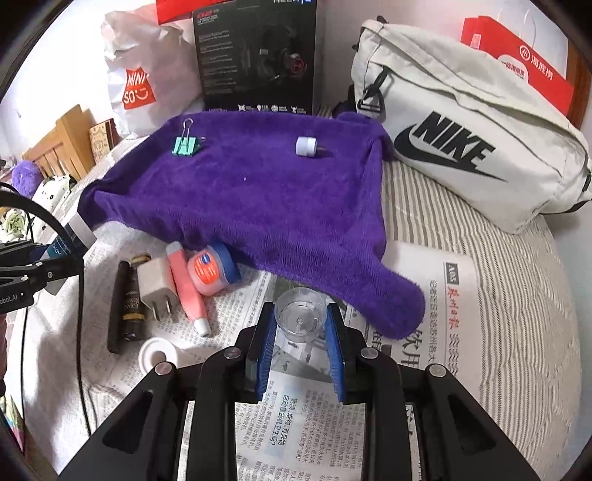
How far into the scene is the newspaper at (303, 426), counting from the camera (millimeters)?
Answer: It's 107 mm away.
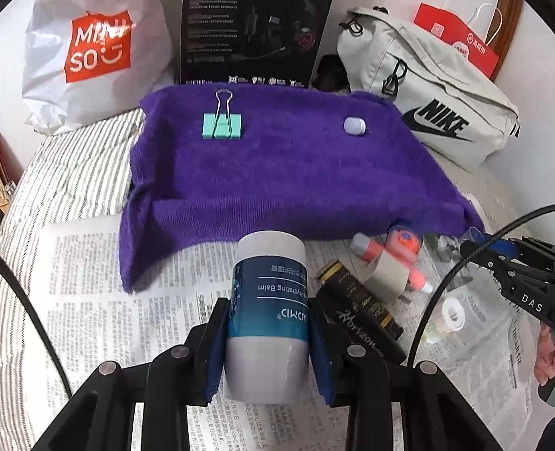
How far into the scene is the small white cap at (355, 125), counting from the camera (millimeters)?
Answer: It's 295 mm away.
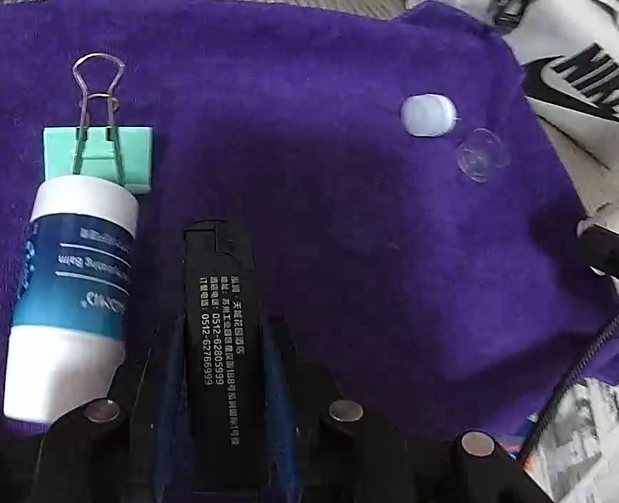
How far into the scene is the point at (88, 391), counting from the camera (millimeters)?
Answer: It's 100 mm away.
